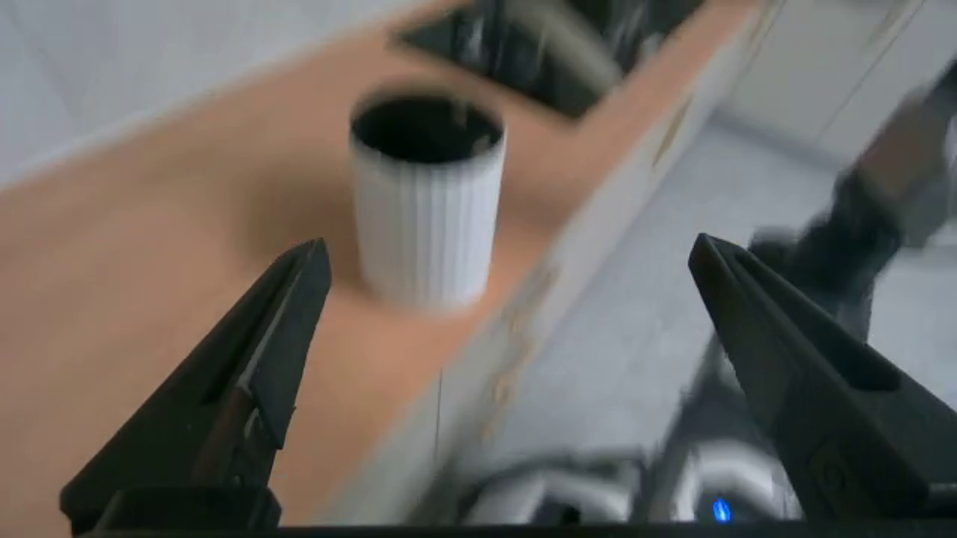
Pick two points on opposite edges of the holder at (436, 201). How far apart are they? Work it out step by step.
True size: about 13.2 cm
Edges: (355, 201), (498, 201)
Size in pixels = 498 - 355 = 143 px
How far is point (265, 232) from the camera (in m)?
0.617
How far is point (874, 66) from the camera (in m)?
1.406
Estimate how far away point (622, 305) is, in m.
1.389
